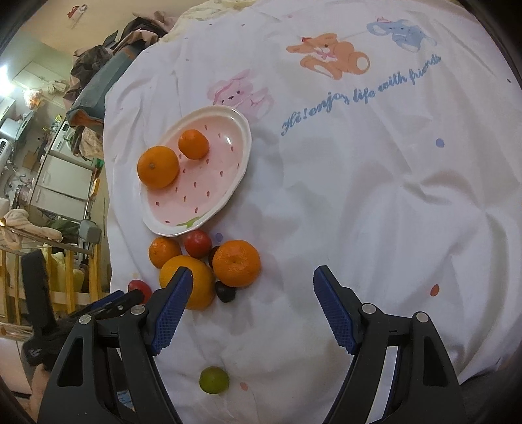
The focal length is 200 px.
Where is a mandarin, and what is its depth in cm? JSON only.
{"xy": [236, 262], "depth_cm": 17.6}
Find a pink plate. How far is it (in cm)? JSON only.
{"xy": [239, 174], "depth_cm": 20.9}
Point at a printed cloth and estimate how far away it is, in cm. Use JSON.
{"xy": [391, 195], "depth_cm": 14.8}
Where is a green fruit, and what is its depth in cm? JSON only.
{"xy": [214, 380], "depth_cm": 15.0}
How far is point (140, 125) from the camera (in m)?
0.38
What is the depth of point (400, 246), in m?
0.13
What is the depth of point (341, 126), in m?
0.17
